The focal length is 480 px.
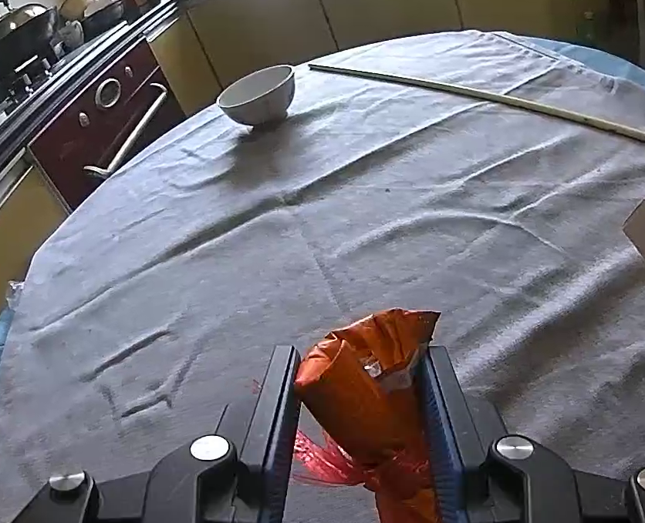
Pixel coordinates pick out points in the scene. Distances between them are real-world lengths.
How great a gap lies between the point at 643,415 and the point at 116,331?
0.433 meters

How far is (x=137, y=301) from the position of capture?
44.8cm

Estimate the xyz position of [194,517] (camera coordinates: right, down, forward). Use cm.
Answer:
(-2.0, 4.0, 6.5)

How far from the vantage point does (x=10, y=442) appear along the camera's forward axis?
1.185 ft

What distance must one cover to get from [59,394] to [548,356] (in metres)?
0.412

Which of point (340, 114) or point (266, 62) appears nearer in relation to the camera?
point (340, 114)

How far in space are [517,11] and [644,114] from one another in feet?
3.960

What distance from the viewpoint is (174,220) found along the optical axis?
53.5 cm

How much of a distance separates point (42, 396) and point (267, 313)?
25.1 cm

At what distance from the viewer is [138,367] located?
380mm

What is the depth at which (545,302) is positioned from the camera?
0.286 m

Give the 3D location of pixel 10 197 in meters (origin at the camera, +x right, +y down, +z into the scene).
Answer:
(-0.468, -0.088, 0.592)

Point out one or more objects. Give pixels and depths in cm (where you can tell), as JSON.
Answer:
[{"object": "wok", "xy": [9, 30], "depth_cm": 88.8}, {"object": "grey cloth", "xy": [433, 203], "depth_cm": 39.6}, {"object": "long thin stick", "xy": [513, 102], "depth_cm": 46.2}, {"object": "white bowl", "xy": [258, 93]}, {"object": "crumpled orange wrapper", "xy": [368, 400], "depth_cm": 10.8}]

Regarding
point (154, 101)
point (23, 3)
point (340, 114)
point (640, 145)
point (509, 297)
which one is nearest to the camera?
point (509, 297)

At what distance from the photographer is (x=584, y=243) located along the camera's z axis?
1.004 feet

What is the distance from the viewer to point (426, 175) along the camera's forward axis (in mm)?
427

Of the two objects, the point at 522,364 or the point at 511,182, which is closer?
the point at 522,364

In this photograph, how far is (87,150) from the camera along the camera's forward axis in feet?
2.569
